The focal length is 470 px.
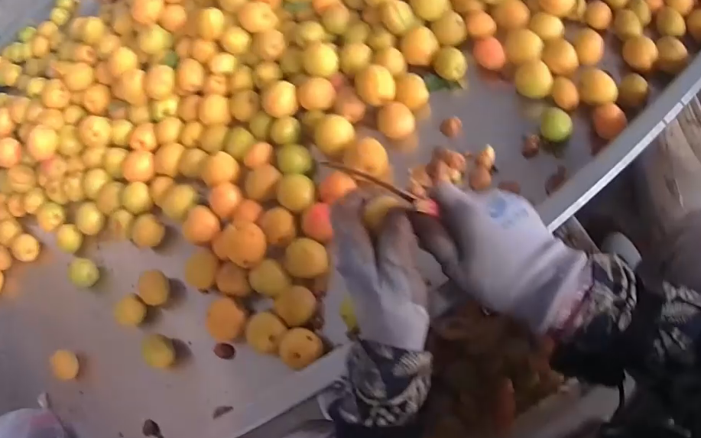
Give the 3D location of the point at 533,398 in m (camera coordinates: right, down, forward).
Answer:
(0.296, 0.283, 0.666)

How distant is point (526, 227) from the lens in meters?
0.328

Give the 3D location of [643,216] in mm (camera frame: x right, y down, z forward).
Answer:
(595, 5, 813)

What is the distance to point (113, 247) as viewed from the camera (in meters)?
0.619

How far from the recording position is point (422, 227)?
0.347 meters

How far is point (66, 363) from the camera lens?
527 mm

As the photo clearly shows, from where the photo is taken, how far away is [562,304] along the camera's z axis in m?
0.309

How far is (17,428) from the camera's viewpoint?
46.5 centimetres

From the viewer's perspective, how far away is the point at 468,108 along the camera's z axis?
565 millimetres

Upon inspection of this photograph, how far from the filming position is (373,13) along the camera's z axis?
0.567m

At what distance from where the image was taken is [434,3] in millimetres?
542

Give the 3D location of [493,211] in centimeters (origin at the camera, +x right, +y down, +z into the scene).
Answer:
(10.2, -0.4, 32.5)
